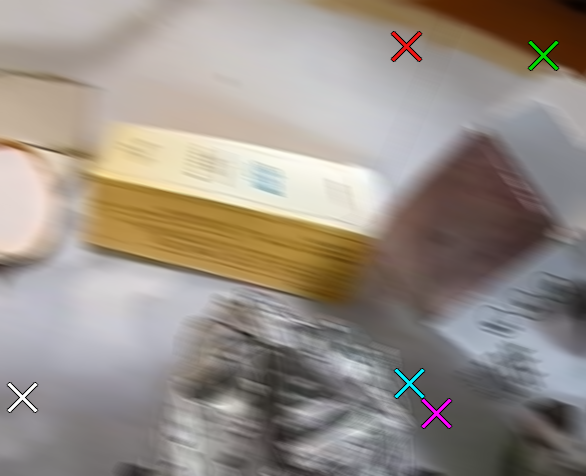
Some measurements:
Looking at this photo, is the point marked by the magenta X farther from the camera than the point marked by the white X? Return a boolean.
True
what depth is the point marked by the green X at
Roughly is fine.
0.22 m.
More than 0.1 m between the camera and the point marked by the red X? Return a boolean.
True
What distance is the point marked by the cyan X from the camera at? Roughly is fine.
0.20 m.
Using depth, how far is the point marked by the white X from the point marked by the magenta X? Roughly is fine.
0.15 m.
